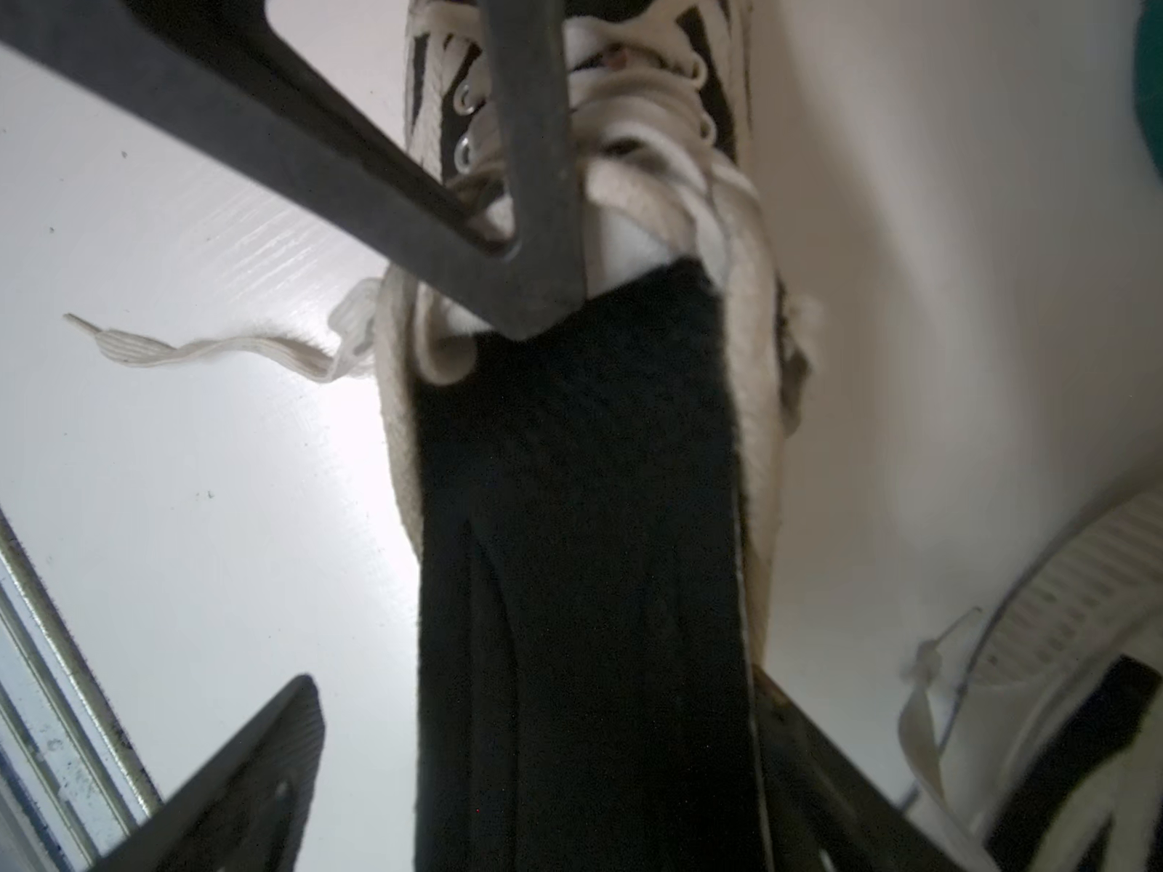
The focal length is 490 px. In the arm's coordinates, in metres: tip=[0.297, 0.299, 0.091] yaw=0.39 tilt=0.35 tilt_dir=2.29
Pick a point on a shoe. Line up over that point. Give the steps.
Shoe: at (1082, 622)
Where the gripper would land: (543, 542)
Offset right in the picture ~ 0.151 m
Offset up in the picture ~ -0.005 m
Picture right, in the arm's axes = (cos(yaw), sin(yaw)) = (cos(0.39), sin(0.39)) = (0.925, 0.380)
Picture up, in the arm's axes = (-sin(yaw), cos(yaw)) = (-0.380, 0.925)
Move = offset right * picture right + offset up * picture up = 0.151 * (0.925, 0.380) + (-0.005) * (-0.380, 0.925) = (0.142, 0.053) m
Target = tip + move = (0.297, 0.299) + (0.142, 0.053) = (0.439, 0.352) m
Distance to move = sqrt(0.142**2 + 0.053**2) = 0.152 m
Already lined up (within 0.02 m)? 0.152 >= 0.02, so no
